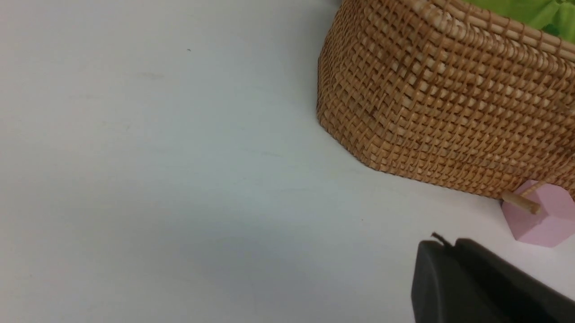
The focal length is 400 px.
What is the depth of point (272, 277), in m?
0.225
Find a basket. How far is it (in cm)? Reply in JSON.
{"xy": [446, 81], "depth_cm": 25.5}
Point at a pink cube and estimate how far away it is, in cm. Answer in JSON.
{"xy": [541, 229], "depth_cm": 29.9}
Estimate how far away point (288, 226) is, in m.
0.252
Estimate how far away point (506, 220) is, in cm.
32.4
